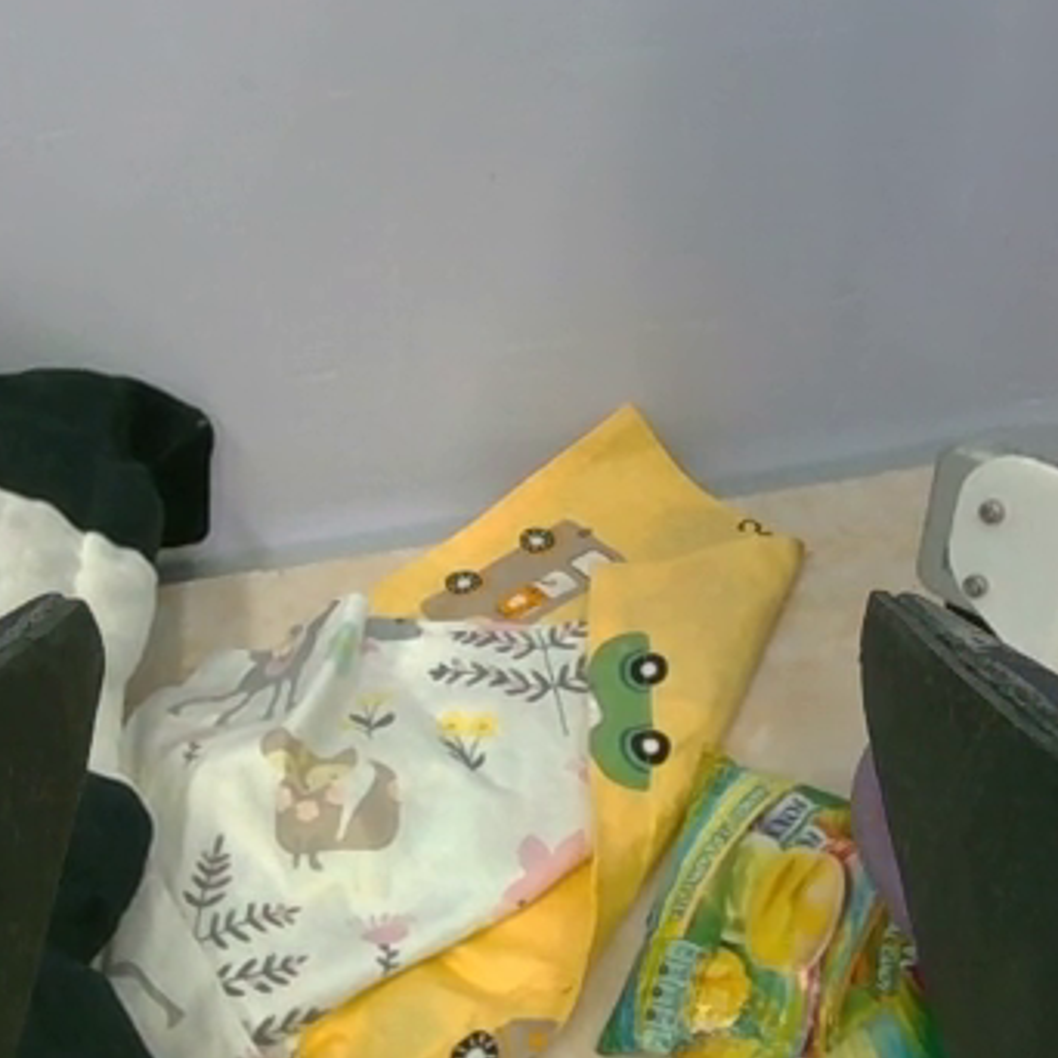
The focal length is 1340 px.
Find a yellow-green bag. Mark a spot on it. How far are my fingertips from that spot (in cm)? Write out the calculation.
Where the fingertips would meet: at (476, 632), depth ≈ 14.9 cm
Yellow-green bag: at (750, 907), depth ≈ 50.1 cm
Forward = object depth − fingertip depth = 50.1 − 14.9 = 35.2 cm
Right of the fingertips ≈ 10.3 cm
Down from the fingertips ≈ 15.0 cm
Distance = √(forward² + right² + down²) = √(35.2² + 10.3² + 15.0²) = 39.6 cm
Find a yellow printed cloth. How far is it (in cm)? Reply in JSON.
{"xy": [651, 787], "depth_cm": 56.2}
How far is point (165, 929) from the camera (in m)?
0.501
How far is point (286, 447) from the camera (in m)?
0.716
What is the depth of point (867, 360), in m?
0.747
